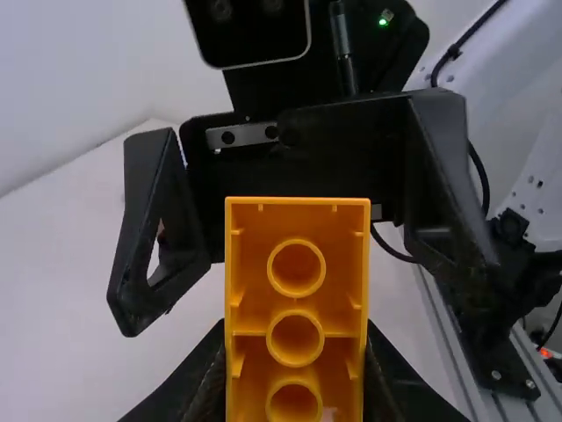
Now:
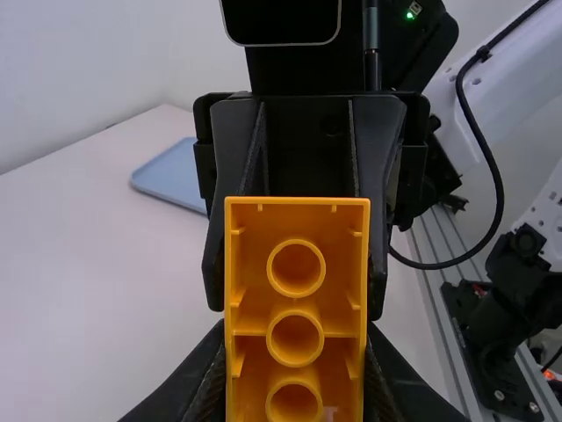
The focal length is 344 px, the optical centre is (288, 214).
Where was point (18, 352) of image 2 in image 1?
[24, 369]
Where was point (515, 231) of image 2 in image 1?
[498, 217]
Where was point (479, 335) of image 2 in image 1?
[474, 319]
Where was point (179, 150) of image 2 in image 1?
hidden
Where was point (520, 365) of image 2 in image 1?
[516, 346]
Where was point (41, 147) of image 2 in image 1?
[33, 169]
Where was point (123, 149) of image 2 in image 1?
[114, 166]
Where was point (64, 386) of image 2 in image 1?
[71, 398]
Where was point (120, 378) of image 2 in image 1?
[126, 386]
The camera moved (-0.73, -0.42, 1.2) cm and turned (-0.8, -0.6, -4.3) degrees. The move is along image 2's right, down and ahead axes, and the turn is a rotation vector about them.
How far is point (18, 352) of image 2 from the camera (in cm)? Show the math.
In image 1: (24, 369)
Lens distortion: small
With the camera's turn undone = (24, 369) rotated by (0.8, 0.6, 4.3) degrees = (21, 342)
Disparity in y = 342 − 352 = -10 px
Pixels from centre = 342 − 214 = 128 px
Depth = (focal length × move down − pixels from centre × move ahead) ÷ disparity = (344 × (-0.42) − 128 × 1.2) ÷ (-10) = (-144.48 − 153.6) ÷ (-10) = -298.08 ÷ (-10) = 29.8 cm
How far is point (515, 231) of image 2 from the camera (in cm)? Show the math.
In image 1: (498, 217)
Lens distortion: small
With the camera's turn undone = (498, 217) rotated by (0.8, 0.6, 4.3) degrees = (502, 228)
Disparity in x = 502 − 515 = -13 px
Pixels from centre = 502 − 288 = 214 px
Depth = (focal length × move right − pixels from centre × move ahead) ÷ disparity = (344 × (-0.73) − 214 × 1.2) ÷ (-13) = (-251.12 − 256.8) ÷ (-13) = -507.92 ÷ (-13) = 39.1 cm
